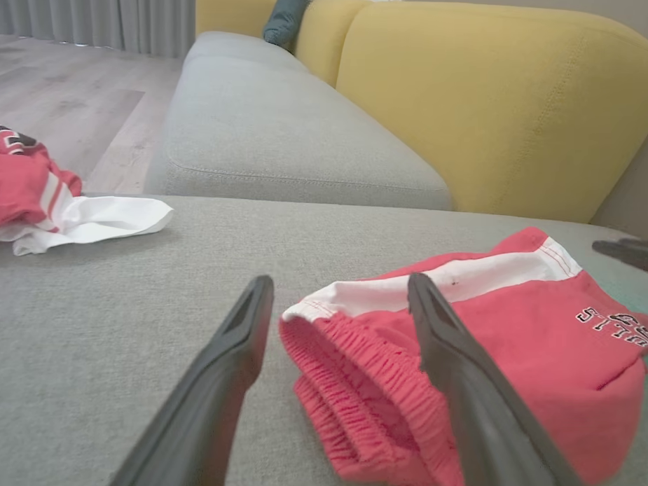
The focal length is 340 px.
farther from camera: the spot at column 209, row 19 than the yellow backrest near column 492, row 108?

yes

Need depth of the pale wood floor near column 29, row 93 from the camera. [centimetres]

about 167.3 cm

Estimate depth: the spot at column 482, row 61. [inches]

about 27.0 in

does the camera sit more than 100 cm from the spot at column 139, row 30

yes

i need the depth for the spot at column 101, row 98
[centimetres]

about 180.2 cm

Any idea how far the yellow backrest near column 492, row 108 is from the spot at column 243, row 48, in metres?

about 1.421 m

